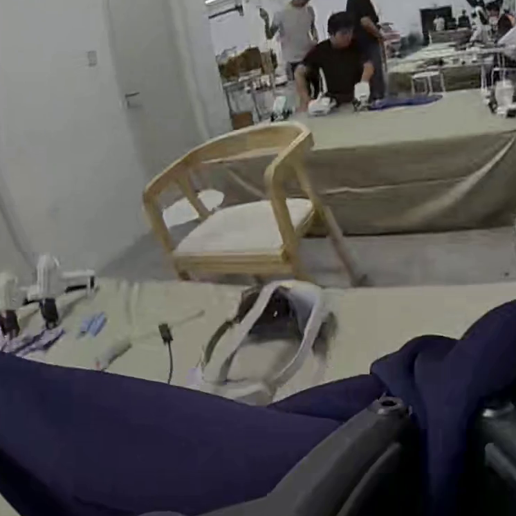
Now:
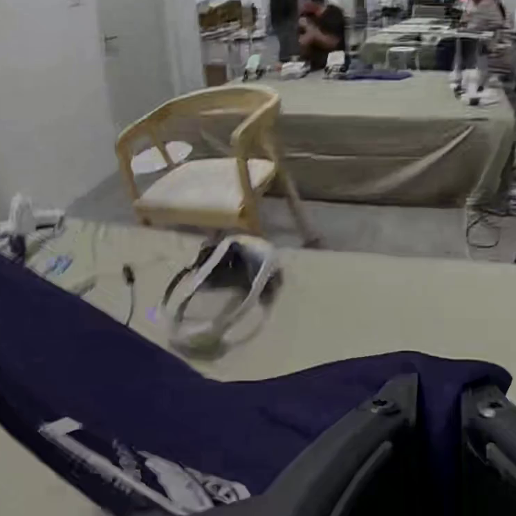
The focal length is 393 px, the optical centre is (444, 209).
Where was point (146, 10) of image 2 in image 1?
[165, 64]
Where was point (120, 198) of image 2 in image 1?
[156, 255]
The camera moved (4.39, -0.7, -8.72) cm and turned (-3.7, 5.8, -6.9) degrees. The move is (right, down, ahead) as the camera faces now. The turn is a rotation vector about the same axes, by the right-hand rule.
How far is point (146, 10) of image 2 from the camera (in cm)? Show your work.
In image 1: (165, 64)
Lens distortion: too large to triangulate
Estimated depth ≈ 239.1 cm
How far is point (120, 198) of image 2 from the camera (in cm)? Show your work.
In image 1: (156, 255)
Lens distortion: too large to triangulate
Estimated depth ≈ 204.5 cm
